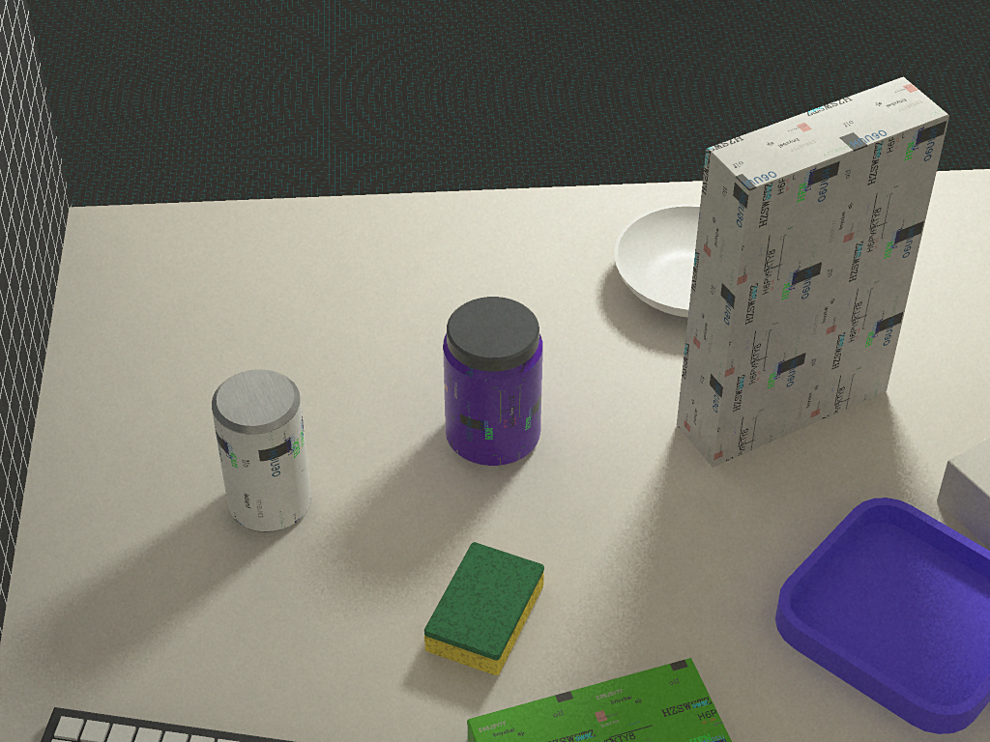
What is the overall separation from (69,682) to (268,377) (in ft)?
0.872

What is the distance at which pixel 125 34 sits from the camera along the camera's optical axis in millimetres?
3298

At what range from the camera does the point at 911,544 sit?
1.379 metres

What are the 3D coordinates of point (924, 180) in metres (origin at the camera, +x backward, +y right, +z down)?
(-1.327, 0.320, -0.142)

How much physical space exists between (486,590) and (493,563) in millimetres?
26

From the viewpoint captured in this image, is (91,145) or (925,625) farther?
(91,145)

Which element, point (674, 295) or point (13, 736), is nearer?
point (13, 736)

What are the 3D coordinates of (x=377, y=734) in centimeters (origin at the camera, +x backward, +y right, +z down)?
(-126.2, -8.3, 25.8)

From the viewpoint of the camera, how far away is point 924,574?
1.359 metres

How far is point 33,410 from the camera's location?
1.468m

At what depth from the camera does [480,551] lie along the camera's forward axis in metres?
1.345

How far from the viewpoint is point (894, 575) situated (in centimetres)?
135.8

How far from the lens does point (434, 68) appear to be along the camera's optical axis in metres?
3.225

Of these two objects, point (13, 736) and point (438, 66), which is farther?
point (438, 66)

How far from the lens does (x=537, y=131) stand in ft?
10.153

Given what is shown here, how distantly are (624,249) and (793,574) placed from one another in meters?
0.378

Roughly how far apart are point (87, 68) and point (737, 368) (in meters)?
2.149
